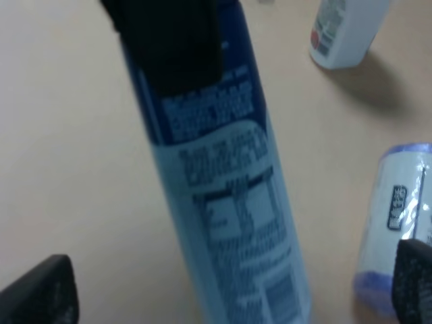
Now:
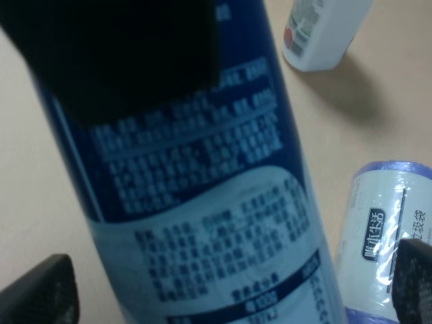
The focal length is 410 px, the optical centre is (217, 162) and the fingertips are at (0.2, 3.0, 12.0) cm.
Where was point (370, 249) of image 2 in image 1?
[394, 220]
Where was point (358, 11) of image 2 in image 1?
[377, 12]
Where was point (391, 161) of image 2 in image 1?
[412, 144]
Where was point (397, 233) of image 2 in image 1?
[418, 206]
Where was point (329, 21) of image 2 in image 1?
[351, 22]
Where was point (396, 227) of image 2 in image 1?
[417, 201]
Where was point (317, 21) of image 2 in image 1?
[341, 23]
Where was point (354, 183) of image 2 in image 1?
[379, 167]
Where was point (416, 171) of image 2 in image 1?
out of view
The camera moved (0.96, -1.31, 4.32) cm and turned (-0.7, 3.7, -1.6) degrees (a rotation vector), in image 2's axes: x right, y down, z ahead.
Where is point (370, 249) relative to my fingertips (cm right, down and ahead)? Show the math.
Match in image 1: (394, 220)
Lens distortion: small
With the camera's turn undone = (394, 220) rotated by (0.7, -3.7, 1.6) degrees = (362, 218)
Disparity in y = 218 − 249 = -31 px
Pixels from centre = 218 − 162 = 56 px
Depth = (focal length × move down − pixels from centre × move ahead) ÷ disparity = (410 × (-1.31) − 56 × 4.32) ÷ (-31) = (-537.1 − 241.92) ÷ (-31) = -779.02 ÷ (-31) = 25.1 cm
Right of the camera = (x − centre x) × depth ÷ focal length = (370 − 217) × 25.1 ÷ 410 = 9.4 cm
Down from the camera = (y − centre y) × depth ÷ focal length = (249 − 162) × 25.1 ÷ 410 = 5.3 cm
Offset = (right, down, depth) − fingertips = (9.4, 5.3, 25.1) − (0.2, 3.0, 12.0) = (9.2, 2.3, 13.1) cm
Between the fingers? no
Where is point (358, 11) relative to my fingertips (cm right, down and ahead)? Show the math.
Match in image 1: (377, 12)
Lens distortion: small
With the camera's turn undone = (377, 12) rotated by (0.7, -3.7, 1.6) degrees = (352, 14)
Disparity in x = 352 − 358 = -6 px, too small to triangulate
Depth ≈ 30.6 cm
Right of the camera = (x − centre x) × depth ÷ focal length = (358 − 217) × 30.6 ÷ 410 = 10.5 cm
Down from the camera = (y − centre y) × depth ÷ focal length = (11 − 162) × 30.6 ÷ 410 = -11.3 cm
Offset = (right, down, depth) − fingertips = (10.5, -11.3, 30.6) − (0.2, 3.0, 12.0) = (10.3, -14.3, 18.6) cm
Between the fingers? no
